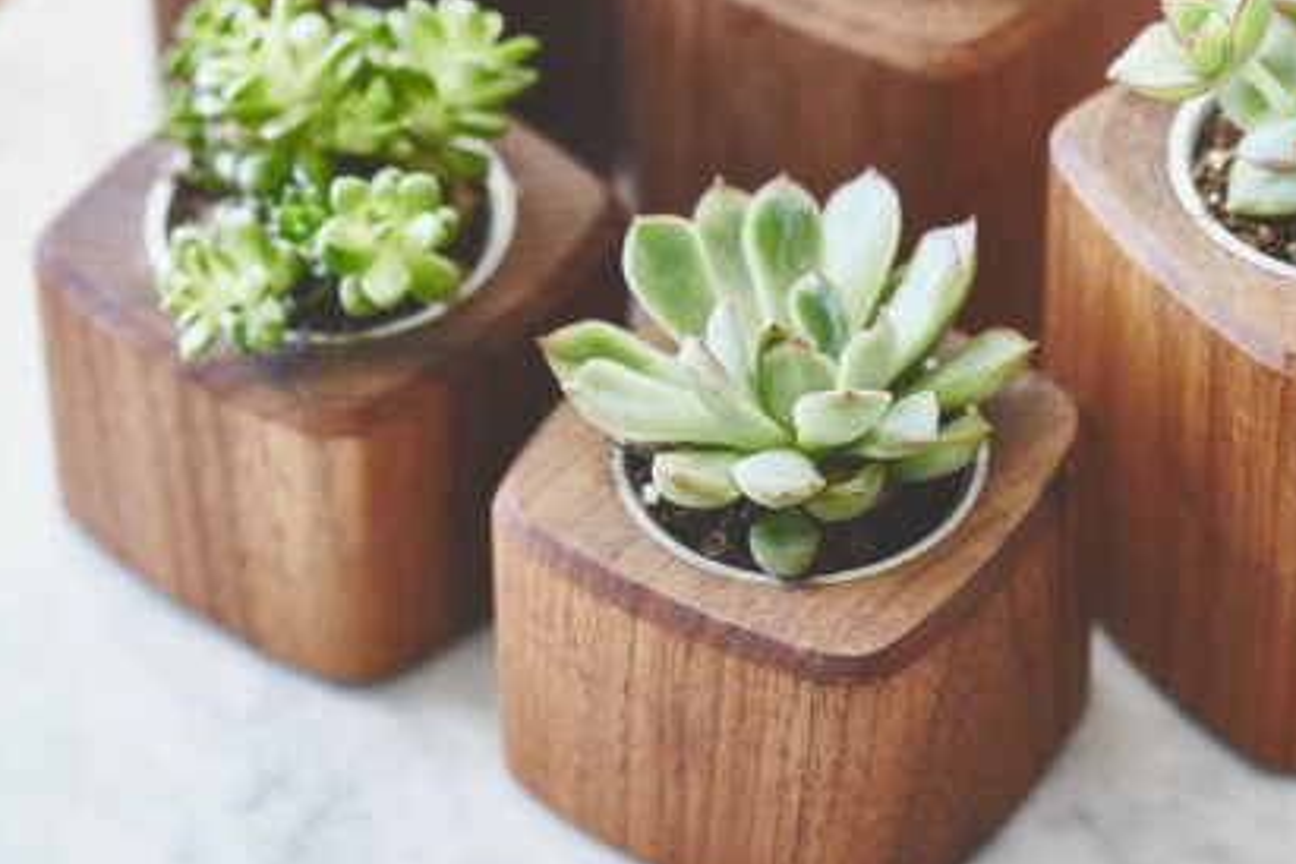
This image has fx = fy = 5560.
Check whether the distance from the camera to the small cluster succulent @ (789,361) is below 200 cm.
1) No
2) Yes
2)
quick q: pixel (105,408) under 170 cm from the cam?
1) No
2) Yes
2)
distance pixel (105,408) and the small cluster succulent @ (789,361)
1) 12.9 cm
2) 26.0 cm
1)
